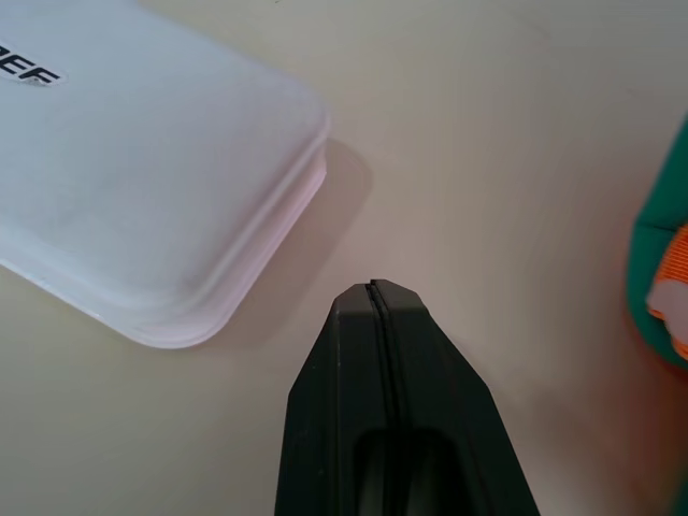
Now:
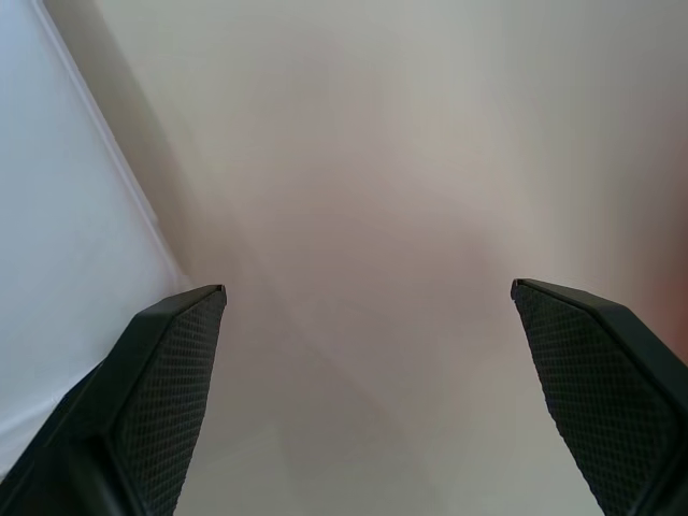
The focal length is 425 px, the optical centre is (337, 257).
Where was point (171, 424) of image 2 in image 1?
on the gripper
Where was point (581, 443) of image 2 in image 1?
on the gripper
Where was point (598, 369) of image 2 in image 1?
on the gripper
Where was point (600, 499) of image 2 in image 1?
on the gripper
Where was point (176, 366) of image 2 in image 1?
on the gripper
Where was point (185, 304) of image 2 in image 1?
on the gripper
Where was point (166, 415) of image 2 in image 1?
on the gripper
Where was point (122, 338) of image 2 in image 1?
on the gripper
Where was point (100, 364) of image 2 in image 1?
on the gripper
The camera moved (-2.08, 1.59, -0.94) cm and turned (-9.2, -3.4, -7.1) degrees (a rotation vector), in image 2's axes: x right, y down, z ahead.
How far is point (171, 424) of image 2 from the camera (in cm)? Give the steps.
Match in image 1: it moves with the camera, so can't triangulate
Depth ~ 6.8 cm
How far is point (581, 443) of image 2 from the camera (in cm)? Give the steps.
Match in image 1: it moves with the camera, so can't triangulate
Depth ~ 7.4 cm
